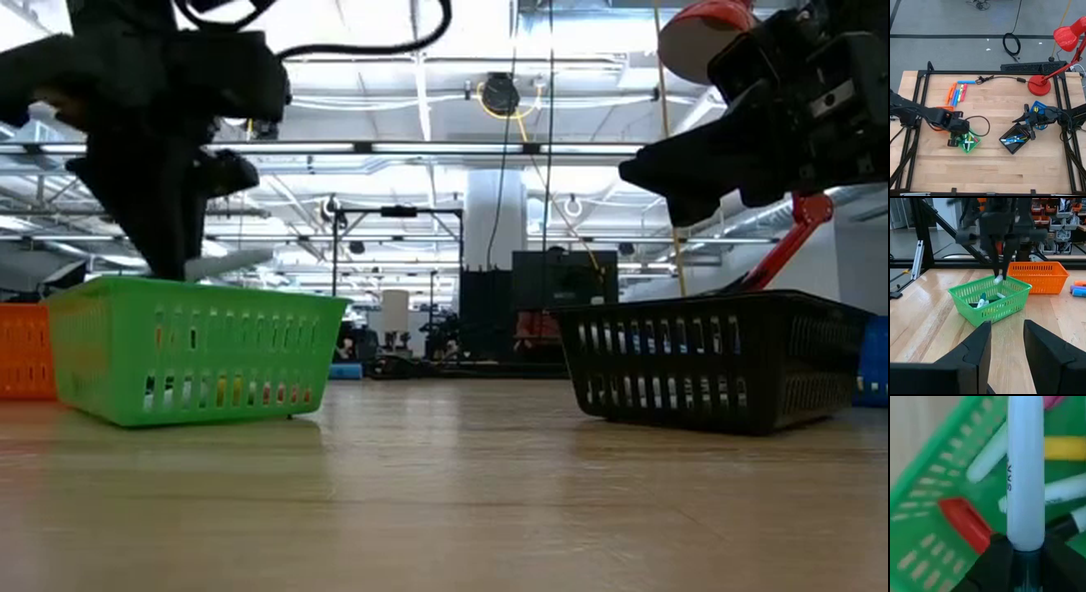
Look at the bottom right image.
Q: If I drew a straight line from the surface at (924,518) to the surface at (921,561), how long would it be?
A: roughly 26 mm
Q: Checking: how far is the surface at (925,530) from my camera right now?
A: roughly 161 mm
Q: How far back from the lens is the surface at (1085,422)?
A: roughly 166 mm
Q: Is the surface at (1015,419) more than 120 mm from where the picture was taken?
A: no
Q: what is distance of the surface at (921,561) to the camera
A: roughly 142 mm
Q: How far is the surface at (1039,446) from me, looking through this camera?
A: roughly 95 mm
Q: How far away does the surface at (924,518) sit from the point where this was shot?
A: roughly 160 mm
